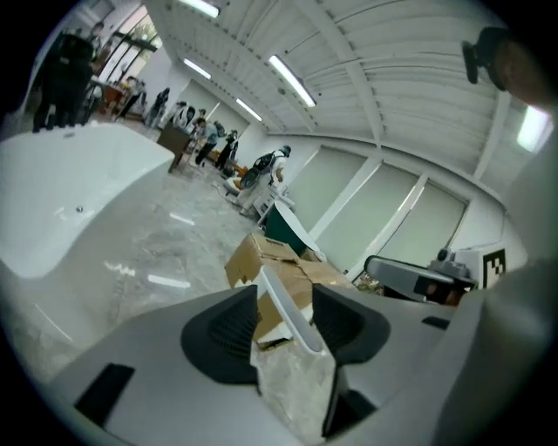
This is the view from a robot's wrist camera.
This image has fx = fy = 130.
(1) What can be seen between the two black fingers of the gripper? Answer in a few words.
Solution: a long, narrow white object
(2) Who's closer to the camera, pixel (329,235) or pixel (248,149)?
Solution: pixel (329,235)
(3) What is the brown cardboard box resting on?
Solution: The brown cardboard box is on the shiny floor.
(4) Tell me whether pixel (319,241) is closer to the camera than the spot at pixel (261,257). Yes or no?
Solution: no
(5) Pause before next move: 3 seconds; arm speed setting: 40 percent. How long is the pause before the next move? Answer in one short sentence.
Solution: The pause before the next move is 3 seconds.
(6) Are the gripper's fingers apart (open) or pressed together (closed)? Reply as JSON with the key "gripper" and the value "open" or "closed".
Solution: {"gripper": "open"}
